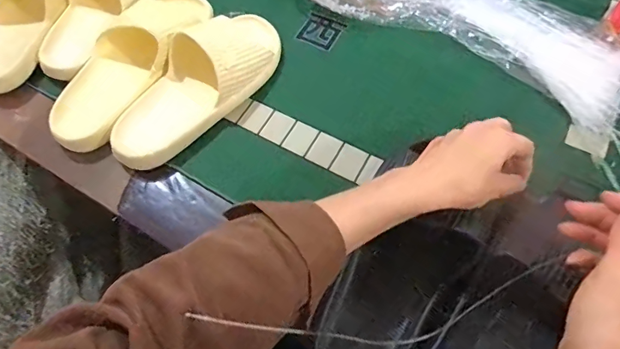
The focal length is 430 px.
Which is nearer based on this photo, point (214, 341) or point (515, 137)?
point (214, 341)

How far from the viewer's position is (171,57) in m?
0.500

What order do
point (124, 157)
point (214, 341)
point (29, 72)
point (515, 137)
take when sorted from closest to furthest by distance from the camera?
1. point (214, 341)
2. point (515, 137)
3. point (124, 157)
4. point (29, 72)

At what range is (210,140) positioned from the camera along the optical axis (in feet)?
1.618

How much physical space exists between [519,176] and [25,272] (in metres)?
0.577

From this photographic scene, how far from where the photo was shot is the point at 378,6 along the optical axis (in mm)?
560

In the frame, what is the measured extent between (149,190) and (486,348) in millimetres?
356

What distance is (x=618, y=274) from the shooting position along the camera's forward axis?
30.4cm

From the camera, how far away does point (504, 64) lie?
0.520 metres

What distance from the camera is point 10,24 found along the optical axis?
0.571m

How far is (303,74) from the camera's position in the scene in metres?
0.539

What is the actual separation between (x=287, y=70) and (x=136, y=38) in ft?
0.620

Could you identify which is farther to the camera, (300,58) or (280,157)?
(300,58)

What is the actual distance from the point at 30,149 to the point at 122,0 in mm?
242

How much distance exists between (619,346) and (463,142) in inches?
6.63

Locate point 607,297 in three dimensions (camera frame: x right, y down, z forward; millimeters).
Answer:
(187, 77, 302)

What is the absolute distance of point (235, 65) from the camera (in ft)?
1.592

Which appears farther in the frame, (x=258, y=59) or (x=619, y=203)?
(x=258, y=59)

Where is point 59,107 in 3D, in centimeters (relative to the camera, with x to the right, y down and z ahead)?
(-30.9, -8.2, 49.5)

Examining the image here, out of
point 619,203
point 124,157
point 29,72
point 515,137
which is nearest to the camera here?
point 619,203

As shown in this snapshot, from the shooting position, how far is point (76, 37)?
0.545 metres

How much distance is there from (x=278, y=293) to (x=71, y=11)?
52.5 centimetres

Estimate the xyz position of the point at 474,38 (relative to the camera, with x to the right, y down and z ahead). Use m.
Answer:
(0.200, -0.168, 0.536)
